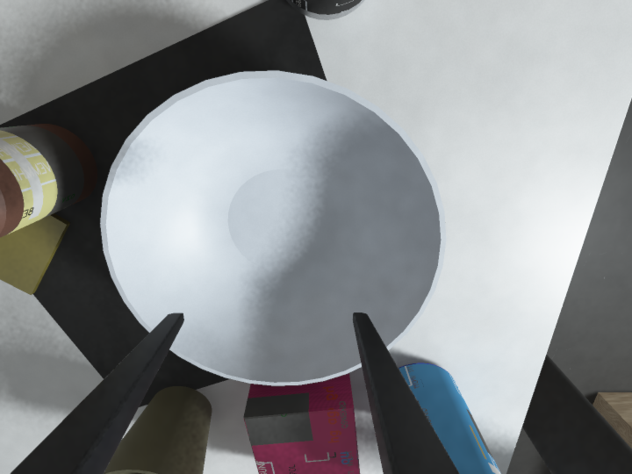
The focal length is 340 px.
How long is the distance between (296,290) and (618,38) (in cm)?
26.2

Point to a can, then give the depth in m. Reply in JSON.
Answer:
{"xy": [449, 418], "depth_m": 0.246}

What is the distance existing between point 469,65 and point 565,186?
0.370 feet

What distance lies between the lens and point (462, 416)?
0.252 metres

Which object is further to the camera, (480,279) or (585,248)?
(585,248)

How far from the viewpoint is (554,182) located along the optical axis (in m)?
0.239

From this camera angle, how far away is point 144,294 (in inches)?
8.39

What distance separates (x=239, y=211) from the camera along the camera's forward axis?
0.787 ft

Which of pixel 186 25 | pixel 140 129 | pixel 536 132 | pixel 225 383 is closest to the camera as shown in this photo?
pixel 140 129

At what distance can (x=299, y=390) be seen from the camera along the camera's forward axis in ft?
0.884

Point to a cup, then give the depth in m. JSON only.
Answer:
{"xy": [166, 435], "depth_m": 0.257}

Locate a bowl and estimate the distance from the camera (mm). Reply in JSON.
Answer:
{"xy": [272, 226], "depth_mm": 244}

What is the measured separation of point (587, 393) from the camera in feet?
3.804

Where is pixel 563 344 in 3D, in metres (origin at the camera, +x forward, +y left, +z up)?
(1.076, -0.789, -0.342)

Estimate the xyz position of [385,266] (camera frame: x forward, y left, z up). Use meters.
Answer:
(0.234, -0.048, -0.020)

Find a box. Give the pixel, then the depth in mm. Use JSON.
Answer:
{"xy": [303, 427], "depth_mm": 256}

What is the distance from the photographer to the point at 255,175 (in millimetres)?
230

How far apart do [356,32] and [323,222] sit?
0.121m

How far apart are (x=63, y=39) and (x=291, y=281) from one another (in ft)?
0.689

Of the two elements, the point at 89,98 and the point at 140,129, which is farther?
the point at 89,98

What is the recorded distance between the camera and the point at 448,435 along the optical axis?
0.233 m
